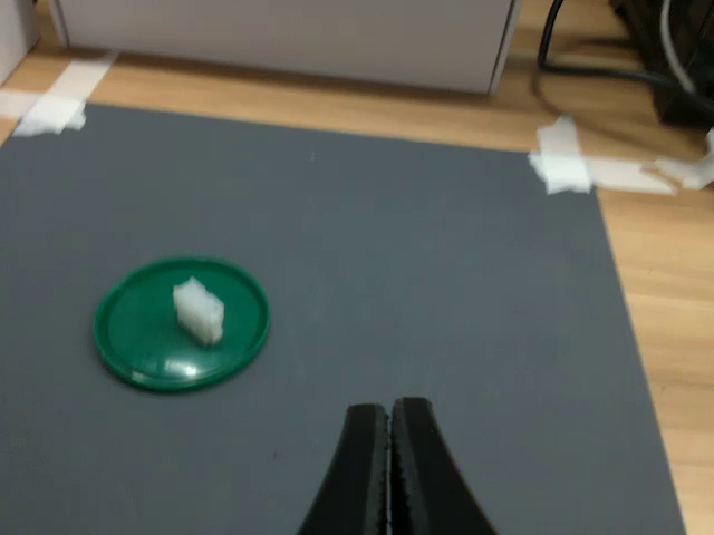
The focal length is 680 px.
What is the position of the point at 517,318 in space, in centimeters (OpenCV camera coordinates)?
(9.0, 2.9, 38.0)

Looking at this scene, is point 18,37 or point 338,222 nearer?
point 338,222

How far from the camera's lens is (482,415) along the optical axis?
33.5 centimetres

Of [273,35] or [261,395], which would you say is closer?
[261,395]

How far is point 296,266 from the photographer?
1.291 feet

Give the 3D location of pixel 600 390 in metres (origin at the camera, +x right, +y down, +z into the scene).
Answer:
(0.125, 0.063, 0.351)

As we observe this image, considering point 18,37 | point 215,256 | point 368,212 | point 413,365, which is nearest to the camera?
point 413,365

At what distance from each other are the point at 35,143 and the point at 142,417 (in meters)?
0.230

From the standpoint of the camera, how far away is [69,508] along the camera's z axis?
0.287 metres

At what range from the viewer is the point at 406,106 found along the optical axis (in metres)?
0.519

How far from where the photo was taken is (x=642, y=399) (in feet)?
1.147

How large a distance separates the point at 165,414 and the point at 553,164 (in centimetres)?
31.4

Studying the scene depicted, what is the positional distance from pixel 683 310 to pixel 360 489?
1.060 ft

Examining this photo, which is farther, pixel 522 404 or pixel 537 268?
pixel 537 268

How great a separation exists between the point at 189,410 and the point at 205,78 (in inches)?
11.49

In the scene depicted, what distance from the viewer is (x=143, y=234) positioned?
40.1 cm

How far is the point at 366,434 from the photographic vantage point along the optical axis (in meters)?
0.148

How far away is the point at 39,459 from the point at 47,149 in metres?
0.227

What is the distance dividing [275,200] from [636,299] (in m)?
0.226

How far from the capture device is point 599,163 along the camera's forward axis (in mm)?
487

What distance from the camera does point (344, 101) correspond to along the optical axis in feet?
1.689

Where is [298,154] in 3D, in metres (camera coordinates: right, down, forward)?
(-0.040, -0.078, 0.466)

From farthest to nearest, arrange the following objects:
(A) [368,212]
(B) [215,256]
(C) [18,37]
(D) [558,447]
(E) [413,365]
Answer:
(C) [18,37], (A) [368,212], (B) [215,256], (E) [413,365], (D) [558,447]
